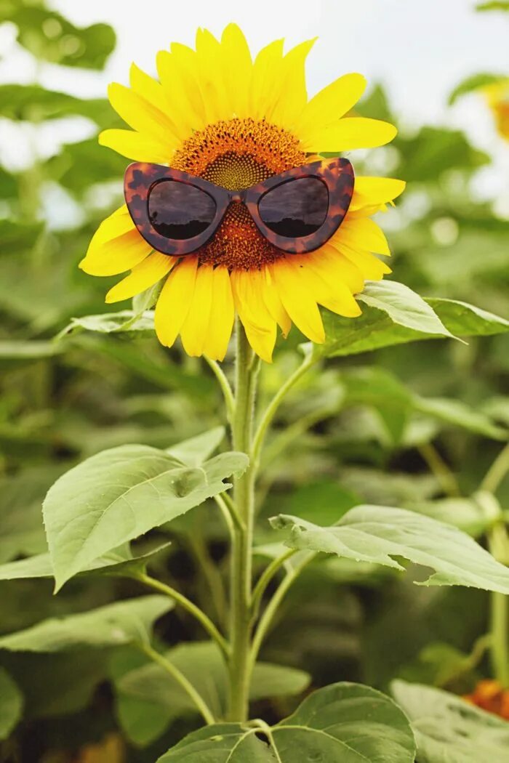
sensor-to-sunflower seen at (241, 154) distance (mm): 765
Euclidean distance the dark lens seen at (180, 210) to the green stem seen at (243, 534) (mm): 247
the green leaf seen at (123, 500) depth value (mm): 716
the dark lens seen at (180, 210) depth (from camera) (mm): 729
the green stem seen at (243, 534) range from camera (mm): 842
